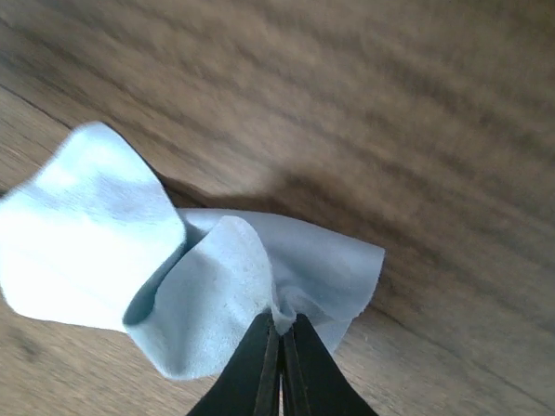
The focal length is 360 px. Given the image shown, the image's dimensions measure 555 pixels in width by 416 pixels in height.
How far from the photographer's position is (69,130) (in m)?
0.118

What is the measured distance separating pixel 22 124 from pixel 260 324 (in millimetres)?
105

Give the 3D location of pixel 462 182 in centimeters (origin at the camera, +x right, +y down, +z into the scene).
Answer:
(4.9, -0.7, 9.7)

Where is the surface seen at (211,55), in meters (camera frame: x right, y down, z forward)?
(-0.019, -0.044, 0.103)

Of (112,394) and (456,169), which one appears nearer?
(456,169)

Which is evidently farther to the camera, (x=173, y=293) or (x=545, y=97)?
(x=173, y=293)

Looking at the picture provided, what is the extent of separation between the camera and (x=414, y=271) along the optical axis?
0.104 m

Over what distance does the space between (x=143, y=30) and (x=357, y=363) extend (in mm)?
120

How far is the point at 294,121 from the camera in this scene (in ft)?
0.335

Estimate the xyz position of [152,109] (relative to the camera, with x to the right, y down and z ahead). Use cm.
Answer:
(-3.8, -3.0, 11.0)

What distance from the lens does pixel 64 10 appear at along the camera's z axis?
4.29 inches

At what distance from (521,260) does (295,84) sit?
78 millimetres

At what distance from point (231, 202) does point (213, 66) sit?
0.040 m

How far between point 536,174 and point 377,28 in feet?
0.182

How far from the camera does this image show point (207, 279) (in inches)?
4.19

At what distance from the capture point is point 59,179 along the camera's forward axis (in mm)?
118

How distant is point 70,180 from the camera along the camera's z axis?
0.118 m

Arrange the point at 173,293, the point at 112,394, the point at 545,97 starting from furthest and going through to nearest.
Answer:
1. the point at 112,394
2. the point at 173,293
3. the point at 545,97

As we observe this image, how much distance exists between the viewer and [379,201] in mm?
102

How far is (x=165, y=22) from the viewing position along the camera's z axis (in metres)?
0.104

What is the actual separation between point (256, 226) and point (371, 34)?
0.059 m

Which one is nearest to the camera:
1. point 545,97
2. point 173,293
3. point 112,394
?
point 545,97

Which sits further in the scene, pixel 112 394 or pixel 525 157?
pixel 112 394
